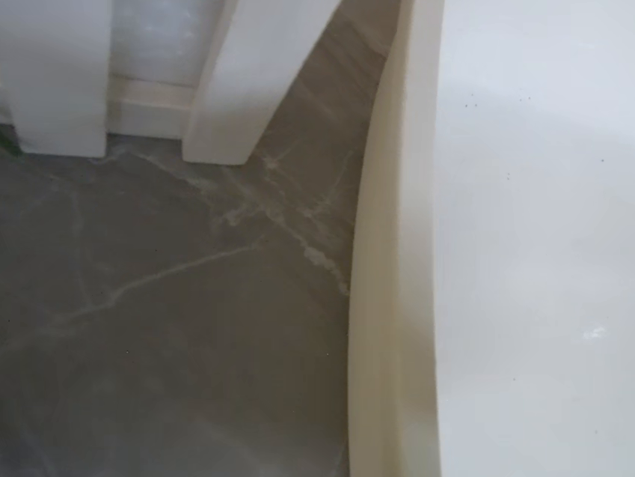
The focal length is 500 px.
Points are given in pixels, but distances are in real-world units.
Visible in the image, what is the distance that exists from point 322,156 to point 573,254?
0.121 metres

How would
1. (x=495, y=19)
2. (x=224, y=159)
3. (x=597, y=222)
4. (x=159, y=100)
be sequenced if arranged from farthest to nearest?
1. (x=597, y=222)
2. (x=495, y=19)
3. (x=224, y=159)
4. (x=159, y=100)

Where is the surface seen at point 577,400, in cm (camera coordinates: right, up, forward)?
(11.0, -6.5, 19.2)

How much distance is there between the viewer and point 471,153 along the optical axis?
0.654ft

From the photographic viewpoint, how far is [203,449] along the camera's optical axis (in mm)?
150

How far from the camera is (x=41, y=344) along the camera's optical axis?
0.480 feet

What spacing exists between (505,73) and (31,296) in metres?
0.183

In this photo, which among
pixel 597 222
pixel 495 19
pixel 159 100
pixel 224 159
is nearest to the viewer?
pixel 159 100

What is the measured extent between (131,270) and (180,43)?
0.203 feet

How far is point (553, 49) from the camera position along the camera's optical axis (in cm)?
21.0

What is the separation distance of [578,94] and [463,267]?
11.2 centimetres

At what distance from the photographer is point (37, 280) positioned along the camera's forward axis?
0.150 metres

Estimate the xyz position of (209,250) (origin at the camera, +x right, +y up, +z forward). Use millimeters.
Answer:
(-30, -4, 165)

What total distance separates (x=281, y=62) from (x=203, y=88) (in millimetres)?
23

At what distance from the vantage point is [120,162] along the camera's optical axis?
0.164 m

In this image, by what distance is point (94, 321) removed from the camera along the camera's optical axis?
0.151m

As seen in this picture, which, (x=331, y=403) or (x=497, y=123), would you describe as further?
(x=497, y=123)

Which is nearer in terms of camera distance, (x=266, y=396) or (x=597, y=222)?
(x=266, y=396)

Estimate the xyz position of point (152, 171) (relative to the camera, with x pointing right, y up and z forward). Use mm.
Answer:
(-45, 18, 166)

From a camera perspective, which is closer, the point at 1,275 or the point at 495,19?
the point at 1,275

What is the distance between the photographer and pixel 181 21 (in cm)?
11.7

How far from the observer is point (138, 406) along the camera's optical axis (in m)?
0.149

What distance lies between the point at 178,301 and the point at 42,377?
0.034 m
